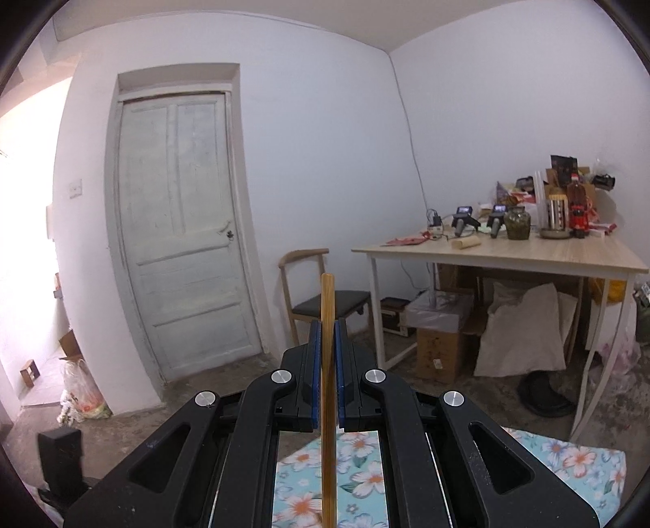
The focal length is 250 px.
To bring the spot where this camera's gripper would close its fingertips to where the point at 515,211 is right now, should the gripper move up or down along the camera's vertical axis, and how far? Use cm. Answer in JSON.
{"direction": "up", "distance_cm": 27.0}

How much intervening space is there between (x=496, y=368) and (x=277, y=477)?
119.0 centimetres

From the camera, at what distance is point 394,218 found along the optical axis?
203.6 cm

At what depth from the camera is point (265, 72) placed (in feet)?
4.30

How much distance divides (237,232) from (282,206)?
0.37 metres

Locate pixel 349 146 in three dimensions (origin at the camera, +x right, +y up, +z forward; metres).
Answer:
(0.138, 0.924, 1.747)

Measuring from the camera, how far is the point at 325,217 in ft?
5.43

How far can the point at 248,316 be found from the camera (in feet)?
5.41

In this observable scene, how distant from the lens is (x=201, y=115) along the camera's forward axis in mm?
1316

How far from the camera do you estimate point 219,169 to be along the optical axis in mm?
1453

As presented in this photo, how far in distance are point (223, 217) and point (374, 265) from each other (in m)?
1.02

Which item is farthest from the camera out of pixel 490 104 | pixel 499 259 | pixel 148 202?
pixel 490 104

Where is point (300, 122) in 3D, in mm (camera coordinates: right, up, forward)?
(-216, 992, 1506)

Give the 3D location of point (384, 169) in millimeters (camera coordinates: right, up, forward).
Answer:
(447, 826, 1962)

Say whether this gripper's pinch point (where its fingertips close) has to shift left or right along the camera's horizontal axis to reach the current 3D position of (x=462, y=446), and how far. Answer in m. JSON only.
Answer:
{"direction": "right", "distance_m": 0.033}

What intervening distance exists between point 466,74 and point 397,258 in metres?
1.93

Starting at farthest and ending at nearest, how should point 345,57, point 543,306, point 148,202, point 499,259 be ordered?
point 345,57 → point 148,202 → point 543,306 → point 499,259

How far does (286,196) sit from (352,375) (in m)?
1.52

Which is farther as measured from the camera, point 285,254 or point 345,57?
point 345,57

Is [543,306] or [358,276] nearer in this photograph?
[543,306]

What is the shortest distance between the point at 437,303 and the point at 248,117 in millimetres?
1547

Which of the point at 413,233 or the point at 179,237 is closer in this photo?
the point at 179,237

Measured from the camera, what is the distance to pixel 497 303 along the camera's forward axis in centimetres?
105.2

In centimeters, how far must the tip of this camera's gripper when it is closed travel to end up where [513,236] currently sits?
105.8

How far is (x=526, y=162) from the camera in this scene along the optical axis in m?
1.32

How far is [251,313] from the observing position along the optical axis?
165.9cm

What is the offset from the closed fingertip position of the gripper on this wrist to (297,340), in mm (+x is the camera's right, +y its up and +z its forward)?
(-205, -399, 1306)
